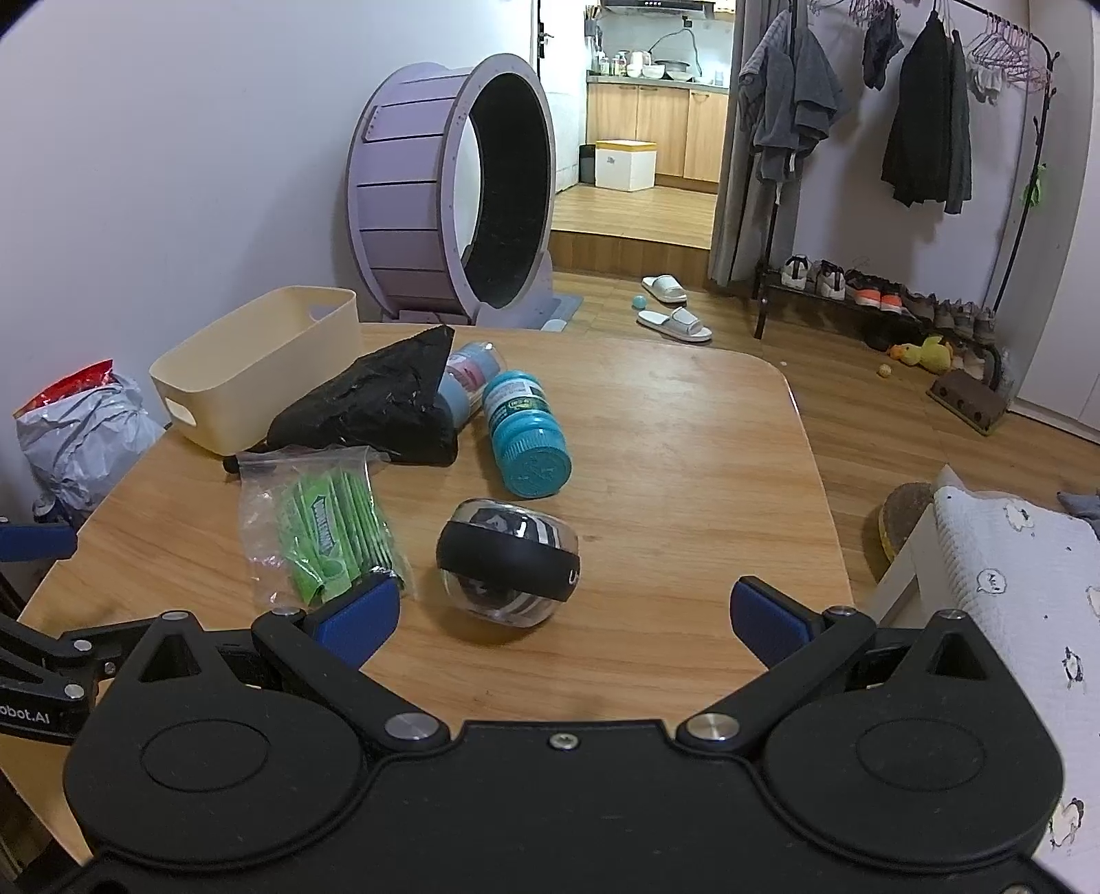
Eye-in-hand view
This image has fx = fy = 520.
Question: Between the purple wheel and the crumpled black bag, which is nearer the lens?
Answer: The crumpled black bag.

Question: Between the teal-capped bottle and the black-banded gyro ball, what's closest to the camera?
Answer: The black-banded gyro ball.

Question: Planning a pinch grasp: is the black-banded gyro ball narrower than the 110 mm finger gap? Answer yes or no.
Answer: Yes.

